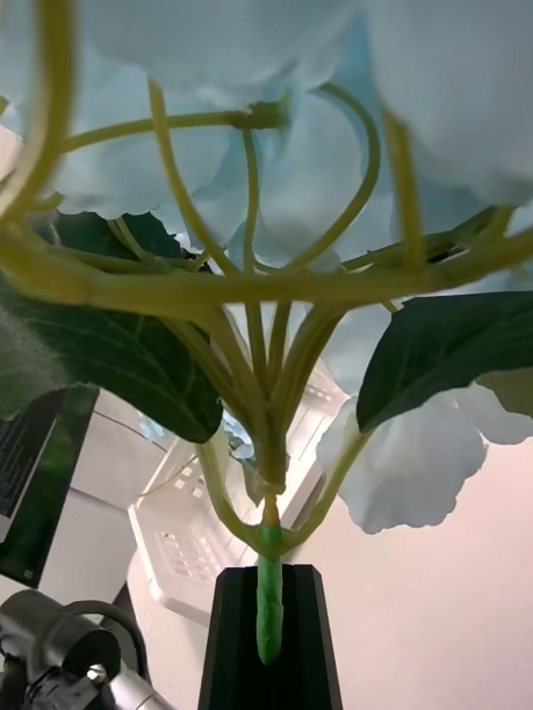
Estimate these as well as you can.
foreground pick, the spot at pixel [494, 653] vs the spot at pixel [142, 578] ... The spot at pixel [494, 653]
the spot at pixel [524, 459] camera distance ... 421 millimetres
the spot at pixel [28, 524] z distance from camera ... 1290 millimetres
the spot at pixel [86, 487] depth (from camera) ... 2062 millimetres
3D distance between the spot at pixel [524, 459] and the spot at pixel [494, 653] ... 163 millimetres
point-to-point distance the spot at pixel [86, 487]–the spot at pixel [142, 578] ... 1337 millimetres
